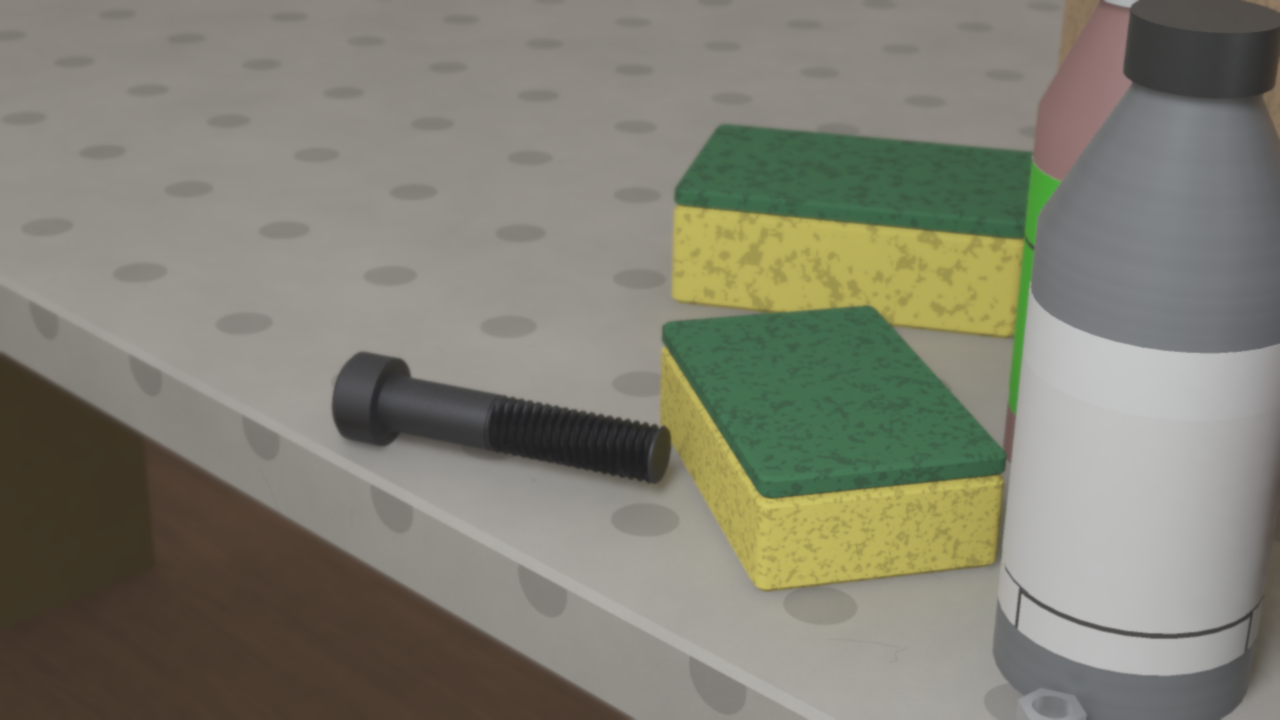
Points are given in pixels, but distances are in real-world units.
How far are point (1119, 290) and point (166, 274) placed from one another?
369 mm

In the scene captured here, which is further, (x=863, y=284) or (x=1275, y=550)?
(x=863, y=284)

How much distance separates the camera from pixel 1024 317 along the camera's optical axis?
535 millimetres

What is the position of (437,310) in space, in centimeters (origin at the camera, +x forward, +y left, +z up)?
(64.3, 6.5, 1.6)

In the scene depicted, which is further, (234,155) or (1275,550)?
(234,155)

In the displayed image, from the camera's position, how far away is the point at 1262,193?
0.396m

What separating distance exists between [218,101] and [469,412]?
1.170 feet

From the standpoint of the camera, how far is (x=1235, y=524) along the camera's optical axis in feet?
1.371

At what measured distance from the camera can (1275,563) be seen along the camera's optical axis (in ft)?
1.656

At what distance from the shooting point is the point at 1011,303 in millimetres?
623

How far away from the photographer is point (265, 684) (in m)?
2.127

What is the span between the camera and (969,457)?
485mm

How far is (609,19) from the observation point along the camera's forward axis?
38.49 inches

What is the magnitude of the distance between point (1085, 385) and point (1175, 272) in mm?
32

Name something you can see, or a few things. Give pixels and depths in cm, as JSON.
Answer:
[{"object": "sponge", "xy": [853, 227], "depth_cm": 62.6}]

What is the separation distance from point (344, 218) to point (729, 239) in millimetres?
157

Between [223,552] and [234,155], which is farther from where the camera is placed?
[223,552]

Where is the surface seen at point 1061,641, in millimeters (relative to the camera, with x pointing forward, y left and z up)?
(435, -91, -61)
